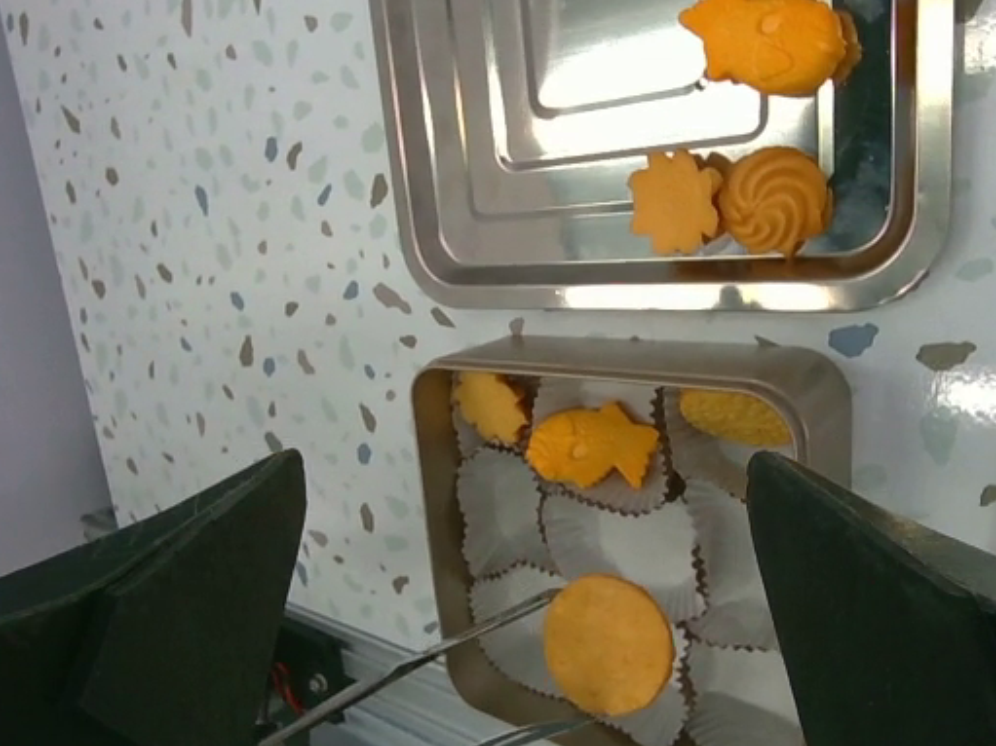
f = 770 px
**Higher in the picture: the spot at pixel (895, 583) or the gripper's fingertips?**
the gripper's fingertips

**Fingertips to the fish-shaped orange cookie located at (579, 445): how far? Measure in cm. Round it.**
20 cm

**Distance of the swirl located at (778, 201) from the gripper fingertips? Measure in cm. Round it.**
18 cm

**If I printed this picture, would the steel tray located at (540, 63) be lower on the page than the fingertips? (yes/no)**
no

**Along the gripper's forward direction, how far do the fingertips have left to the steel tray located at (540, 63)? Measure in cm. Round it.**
25 cm

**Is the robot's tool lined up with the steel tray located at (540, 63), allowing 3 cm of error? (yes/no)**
no

